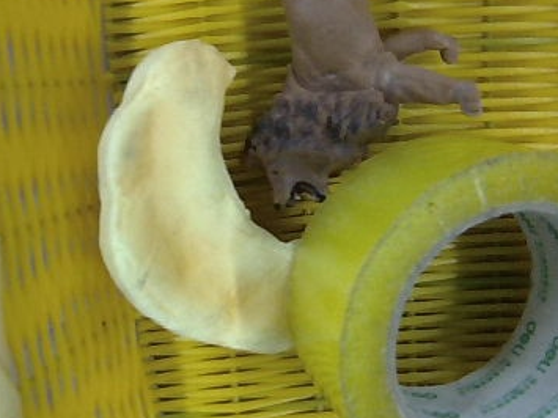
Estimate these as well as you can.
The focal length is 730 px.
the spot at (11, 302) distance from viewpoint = 22.3 cm
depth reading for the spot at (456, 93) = 23.7 cm
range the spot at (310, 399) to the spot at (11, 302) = 12.4 cm
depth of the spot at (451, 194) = 20.7 cm
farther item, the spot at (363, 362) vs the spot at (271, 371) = The spot at (271, 371)
